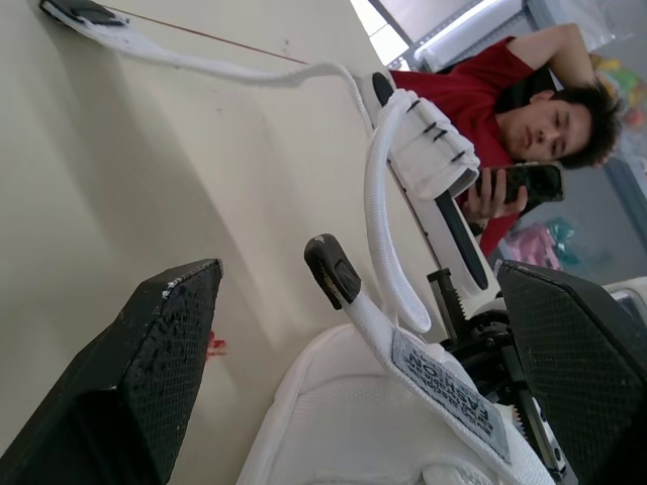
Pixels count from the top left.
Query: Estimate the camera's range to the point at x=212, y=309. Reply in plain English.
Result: Roughly 10.0 centimeters from the viewpoint.
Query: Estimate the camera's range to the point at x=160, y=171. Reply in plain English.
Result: Roughly 14.0 centimeters from the viewpoint.
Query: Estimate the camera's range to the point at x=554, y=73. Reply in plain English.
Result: Roughly 104.0 centimeters from the viewpoint.
